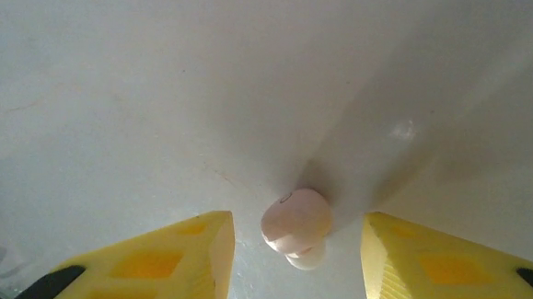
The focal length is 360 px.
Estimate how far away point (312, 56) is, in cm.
8.2
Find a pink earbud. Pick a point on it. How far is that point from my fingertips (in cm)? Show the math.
Where the fingertips would meet: pixel (298, 228), depth ≈ 9.4 cm
Pink earbud: pixel (295, 219), depth ≈ 9.2 cm
Forward = object depth - fingertip depth = 9.2 - 9.4 = -0.2 cm
Right of the fingertips ≈ -0.1 cm
Down from the fingertips ≈ -0.3 cm
Straight-line distance = √(forward² + right² + down²) = √((-0.2)² + (-0.1)² + (-0.3)²) = 0.4 cm
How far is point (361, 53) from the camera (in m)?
0.076
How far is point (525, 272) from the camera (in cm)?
6.2
